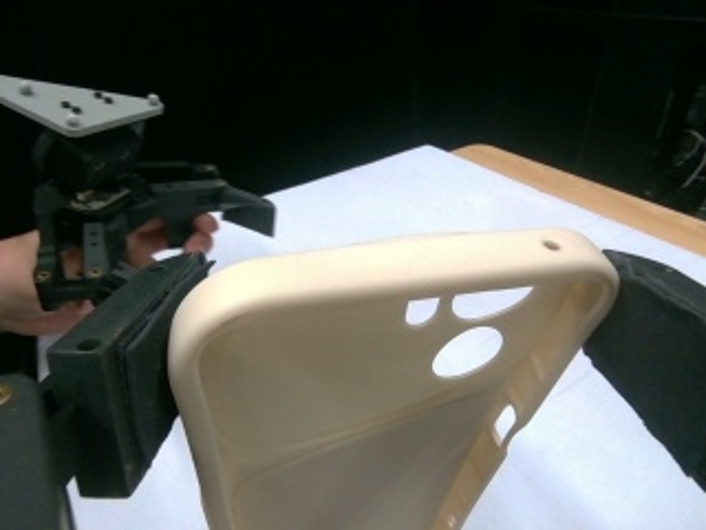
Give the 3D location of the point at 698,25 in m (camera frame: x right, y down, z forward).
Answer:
(0.718, -0.498, 0.977)

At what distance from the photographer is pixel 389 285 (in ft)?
0.240

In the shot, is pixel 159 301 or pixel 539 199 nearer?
pixel 159 301

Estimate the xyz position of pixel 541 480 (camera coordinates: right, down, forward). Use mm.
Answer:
(98, 112, 246)

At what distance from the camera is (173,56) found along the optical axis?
3.222ft

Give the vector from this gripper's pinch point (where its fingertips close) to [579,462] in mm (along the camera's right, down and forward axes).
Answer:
(110, 99, 140)

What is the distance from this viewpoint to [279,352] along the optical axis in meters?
0.081

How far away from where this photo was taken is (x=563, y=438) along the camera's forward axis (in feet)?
0.872

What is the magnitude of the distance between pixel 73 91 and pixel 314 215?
28.4 cm

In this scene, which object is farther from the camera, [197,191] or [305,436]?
[197,191]

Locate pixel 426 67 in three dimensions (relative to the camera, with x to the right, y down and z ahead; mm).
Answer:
(225, -601, 1450)

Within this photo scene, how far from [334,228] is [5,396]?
0.432 m

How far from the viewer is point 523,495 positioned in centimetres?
24.0

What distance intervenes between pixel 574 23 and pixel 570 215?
102.6 centimetres

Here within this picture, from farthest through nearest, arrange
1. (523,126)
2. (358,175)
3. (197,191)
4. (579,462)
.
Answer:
(523,126)
(358,175)
(197,191)
(579,462)

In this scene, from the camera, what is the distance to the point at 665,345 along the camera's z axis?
80 millimetres

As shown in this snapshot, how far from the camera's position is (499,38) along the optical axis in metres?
1.406

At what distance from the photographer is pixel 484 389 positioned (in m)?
0.109

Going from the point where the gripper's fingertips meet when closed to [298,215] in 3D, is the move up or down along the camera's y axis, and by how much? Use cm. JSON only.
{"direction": "up", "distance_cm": 6.0}

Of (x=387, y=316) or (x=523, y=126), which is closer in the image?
(x=387, y=316)

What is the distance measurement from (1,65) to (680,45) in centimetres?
161.9

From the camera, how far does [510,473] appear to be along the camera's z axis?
0.250 meters

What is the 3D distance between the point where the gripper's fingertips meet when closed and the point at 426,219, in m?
0.387

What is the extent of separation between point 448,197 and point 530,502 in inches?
13.74

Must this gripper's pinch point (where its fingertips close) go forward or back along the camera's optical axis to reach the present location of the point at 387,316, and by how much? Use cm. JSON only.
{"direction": "back", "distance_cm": 2.8}

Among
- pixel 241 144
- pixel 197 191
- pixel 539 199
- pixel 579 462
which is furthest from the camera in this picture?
pixel 241 144

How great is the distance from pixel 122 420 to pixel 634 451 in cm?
27.3
